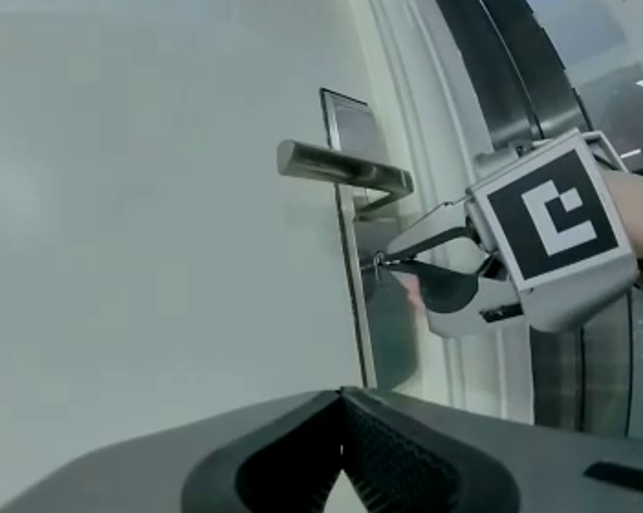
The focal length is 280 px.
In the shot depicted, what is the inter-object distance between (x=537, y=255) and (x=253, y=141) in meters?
0.22

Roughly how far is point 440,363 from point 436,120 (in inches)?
11.86

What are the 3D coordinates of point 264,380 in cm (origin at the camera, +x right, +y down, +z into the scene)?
(-4.4, 9.5, 20.0)

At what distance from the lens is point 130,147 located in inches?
6.81

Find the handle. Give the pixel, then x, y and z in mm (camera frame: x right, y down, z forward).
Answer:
[343,169], at (15, -61, 189)

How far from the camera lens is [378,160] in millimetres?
299

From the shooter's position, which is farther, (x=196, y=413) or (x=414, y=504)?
(x=196, y=413)

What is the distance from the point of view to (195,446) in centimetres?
6.5

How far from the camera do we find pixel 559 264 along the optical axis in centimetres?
9.2

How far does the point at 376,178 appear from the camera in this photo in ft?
0.69

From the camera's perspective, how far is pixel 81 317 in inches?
5.58

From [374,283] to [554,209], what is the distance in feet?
0.60

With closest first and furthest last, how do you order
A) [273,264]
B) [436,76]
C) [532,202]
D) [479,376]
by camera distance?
[532,202], [273,264], [479,376], [436,76]

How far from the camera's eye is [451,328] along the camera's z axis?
147 mm

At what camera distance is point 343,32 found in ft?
1.06

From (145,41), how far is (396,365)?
38.7 cm

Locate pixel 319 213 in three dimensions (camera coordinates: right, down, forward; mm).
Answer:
(-2, -40, 254)

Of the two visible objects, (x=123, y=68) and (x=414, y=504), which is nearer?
(x=414, y=504)
